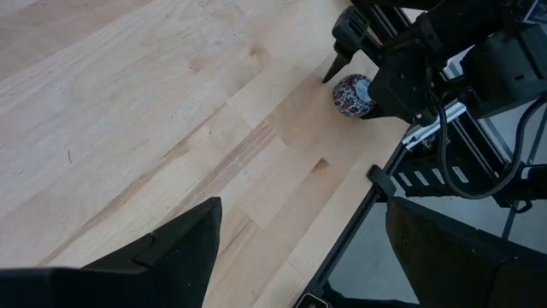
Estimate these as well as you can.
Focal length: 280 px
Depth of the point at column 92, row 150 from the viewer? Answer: It's roughly 263 mm from the lens.
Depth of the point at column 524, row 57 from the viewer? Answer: It's roughly 239 mm from the lens.
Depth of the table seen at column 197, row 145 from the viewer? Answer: It's roughly 308 mm from the lens.
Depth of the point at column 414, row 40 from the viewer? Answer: It's roughly 301 mm from the lens.
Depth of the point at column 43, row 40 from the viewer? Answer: It's roughly 260 mm from the lens.
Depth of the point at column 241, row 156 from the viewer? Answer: It's roughly 329 mm from the lens.
